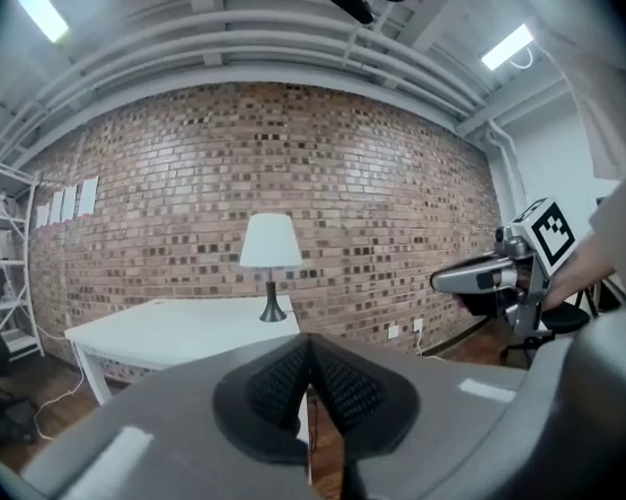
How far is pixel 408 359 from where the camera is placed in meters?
0.06

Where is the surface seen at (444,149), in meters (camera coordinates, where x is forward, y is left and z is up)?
(1.430, -1.441, 1.097)

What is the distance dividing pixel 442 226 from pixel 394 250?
63.3 centimetres

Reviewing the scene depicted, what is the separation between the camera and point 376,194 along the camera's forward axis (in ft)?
3.76

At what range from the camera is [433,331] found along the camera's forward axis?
1.24 metres

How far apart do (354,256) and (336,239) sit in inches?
6.42

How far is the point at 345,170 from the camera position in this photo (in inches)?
43.31

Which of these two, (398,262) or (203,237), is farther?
(398,262)

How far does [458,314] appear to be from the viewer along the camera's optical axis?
1.34 meters

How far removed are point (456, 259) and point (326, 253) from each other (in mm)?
1312

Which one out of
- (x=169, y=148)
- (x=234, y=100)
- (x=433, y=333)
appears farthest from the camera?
(x=433, y=333)

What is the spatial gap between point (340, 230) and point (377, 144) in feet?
2.63

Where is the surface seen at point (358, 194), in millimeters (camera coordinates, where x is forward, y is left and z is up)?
(1111, -308, 381)

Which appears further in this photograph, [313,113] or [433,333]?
[433,333]

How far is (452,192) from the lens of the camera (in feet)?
4.57

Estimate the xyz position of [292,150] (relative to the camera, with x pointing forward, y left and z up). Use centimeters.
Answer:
(101.9, 13.0, 65.7)

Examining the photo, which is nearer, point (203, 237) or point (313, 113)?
point (203, 237)

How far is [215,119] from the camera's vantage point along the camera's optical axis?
0.91 m

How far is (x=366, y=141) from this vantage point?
1.16 m

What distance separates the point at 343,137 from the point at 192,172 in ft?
3.48

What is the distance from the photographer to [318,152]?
106.1 centimetres

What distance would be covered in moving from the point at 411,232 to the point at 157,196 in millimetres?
1772

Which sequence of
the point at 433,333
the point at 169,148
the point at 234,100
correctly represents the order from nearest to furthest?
the point at 169,148, the point at 234,100, the point at 433,333
